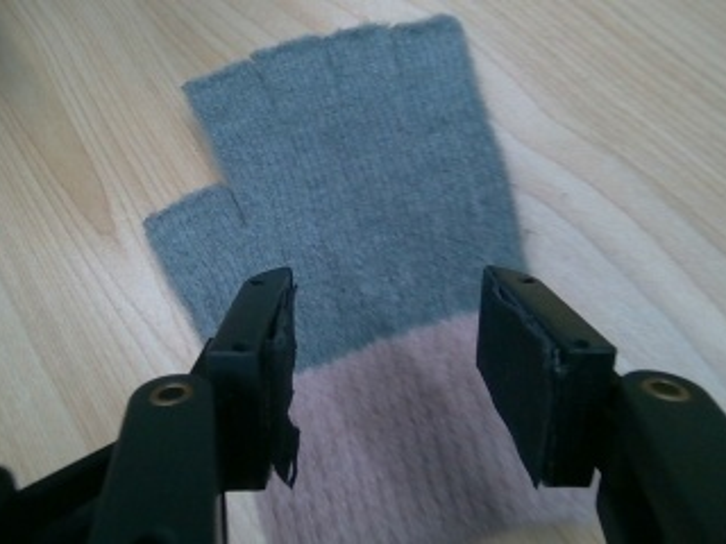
depth gap the surface at 722,400 vs the surface at 268,452 (m):
0.055
estimated depth of the surface at 107,109 (m):
0.171
the surface at 207,168 range from camera (m):
0.161
depth reading for the surface at 296,230 (m):
0.151
the surface at 237,171 observed depth (m):
0.158
camera-to-surface at 602,35 distance (m):
0.163
